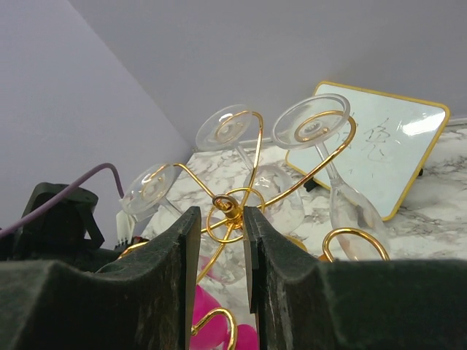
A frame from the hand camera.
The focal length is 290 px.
Q1. So how far away from us is the rack at (222, 204) in this picture? [centimetres] Answer in a sentence.
A1. That's 24.4 centimeters.

